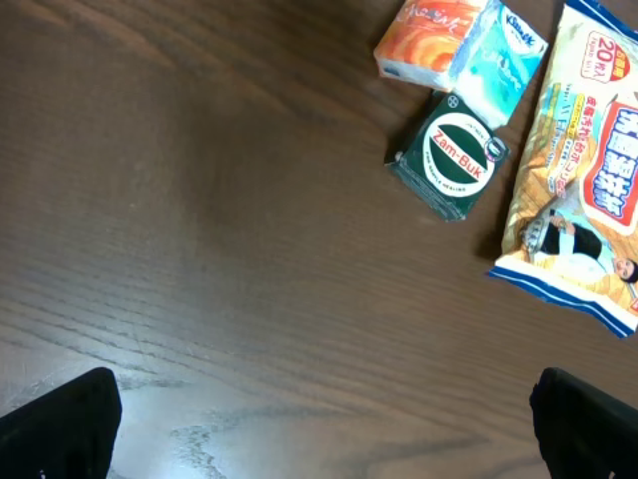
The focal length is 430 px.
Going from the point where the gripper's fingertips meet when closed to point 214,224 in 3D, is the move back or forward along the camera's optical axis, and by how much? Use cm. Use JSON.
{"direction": "forward", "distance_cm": 17.1}

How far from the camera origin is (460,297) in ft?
1.02

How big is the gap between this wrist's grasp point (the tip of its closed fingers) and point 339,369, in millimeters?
199

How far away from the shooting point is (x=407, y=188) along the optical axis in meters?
0.30

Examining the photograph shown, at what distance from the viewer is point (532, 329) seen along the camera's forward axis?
1.072ft

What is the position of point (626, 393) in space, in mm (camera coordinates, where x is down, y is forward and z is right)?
(127, 351, 255)

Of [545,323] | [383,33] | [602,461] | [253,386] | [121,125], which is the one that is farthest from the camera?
[545,323]

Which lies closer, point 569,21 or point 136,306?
point 136,306

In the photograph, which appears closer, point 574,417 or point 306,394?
point 574,417

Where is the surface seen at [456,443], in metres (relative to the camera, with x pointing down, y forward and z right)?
(0.148, 0.310, 0.100)

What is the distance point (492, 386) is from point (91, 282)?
0.28 metres

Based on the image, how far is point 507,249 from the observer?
0.29 m

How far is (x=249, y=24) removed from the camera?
10.67 inches

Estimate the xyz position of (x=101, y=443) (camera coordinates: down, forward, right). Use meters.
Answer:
(0.042, 0.089, -0.045)

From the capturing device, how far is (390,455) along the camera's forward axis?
0.974ft

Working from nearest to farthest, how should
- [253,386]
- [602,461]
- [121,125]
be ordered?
[602,461] → [121,125] → [253,386]

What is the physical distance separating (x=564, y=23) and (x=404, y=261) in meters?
0.21

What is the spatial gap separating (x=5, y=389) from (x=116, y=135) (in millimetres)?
155

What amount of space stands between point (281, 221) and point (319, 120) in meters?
0.07

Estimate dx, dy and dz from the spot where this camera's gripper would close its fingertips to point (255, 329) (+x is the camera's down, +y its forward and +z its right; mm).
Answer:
(23, 178, -40)

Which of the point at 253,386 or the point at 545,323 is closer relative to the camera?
the point at 253,386

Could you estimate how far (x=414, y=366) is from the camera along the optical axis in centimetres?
30.1

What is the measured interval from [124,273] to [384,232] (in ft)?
0.55

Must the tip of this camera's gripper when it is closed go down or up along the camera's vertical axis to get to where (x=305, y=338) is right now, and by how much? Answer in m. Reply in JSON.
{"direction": "down", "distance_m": 0.030}

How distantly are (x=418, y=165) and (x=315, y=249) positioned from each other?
3.34 inches

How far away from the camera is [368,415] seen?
0.960 feet

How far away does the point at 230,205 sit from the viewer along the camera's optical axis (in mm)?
268
